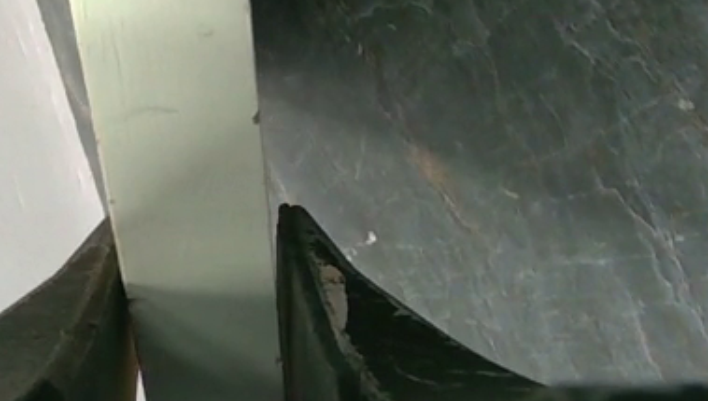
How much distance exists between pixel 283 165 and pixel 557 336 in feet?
0.497

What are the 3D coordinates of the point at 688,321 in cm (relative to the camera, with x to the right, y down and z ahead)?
(9.4, 3.4, 25.2)

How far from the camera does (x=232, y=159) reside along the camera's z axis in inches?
4.13

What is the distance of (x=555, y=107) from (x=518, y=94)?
0.014 m

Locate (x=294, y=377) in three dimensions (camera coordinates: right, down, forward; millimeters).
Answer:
(-9, 26, 123)

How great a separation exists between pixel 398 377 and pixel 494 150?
8.38 inches

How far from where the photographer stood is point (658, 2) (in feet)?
0.715

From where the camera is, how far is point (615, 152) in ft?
0.809

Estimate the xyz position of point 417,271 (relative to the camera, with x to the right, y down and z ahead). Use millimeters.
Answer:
(24, 28, 340)

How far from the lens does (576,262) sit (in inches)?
10.84

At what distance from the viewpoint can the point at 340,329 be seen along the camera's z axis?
0.298 ft

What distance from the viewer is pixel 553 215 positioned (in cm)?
27.4

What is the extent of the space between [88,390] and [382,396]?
0.103ft

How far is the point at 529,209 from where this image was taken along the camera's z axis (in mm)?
281

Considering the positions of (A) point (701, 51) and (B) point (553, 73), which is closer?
(A) point (701, 51)

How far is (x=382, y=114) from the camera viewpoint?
317mm

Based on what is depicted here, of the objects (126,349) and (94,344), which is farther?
(126,349)

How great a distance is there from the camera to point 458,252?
1.039 feet

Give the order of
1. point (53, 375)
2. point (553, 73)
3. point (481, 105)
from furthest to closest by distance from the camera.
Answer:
point (481, 105), point (553, 73), point (53, 375)

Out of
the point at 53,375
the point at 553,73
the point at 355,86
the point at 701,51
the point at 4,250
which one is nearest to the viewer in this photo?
the point at 53,375

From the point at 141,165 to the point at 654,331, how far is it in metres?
0.202
